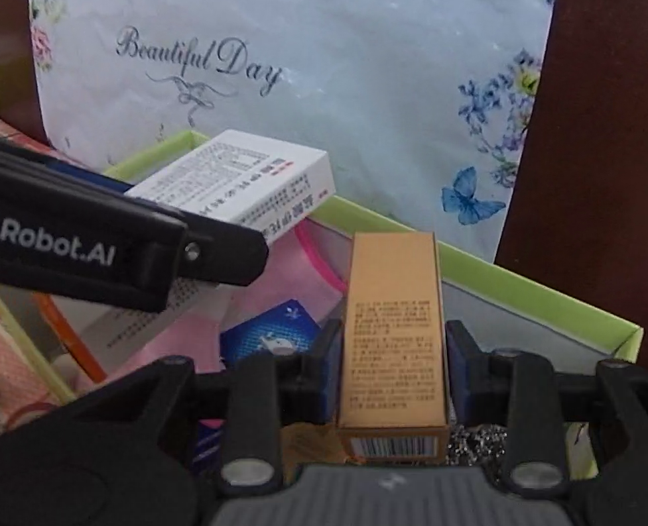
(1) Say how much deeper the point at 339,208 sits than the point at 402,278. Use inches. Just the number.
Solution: 3.9
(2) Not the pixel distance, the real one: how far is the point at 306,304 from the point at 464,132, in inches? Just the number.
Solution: 5.0
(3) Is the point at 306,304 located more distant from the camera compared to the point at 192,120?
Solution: Nope
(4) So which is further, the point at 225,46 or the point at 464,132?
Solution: point at 225,46
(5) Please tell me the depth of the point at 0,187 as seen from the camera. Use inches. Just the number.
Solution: 2.7
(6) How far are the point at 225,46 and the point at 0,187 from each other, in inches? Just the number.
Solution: 10.7
